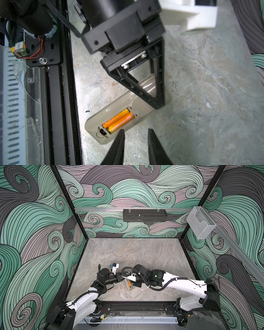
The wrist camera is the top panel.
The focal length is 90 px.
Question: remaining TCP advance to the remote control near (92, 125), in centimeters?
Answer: 3.1

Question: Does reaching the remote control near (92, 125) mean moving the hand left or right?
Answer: left

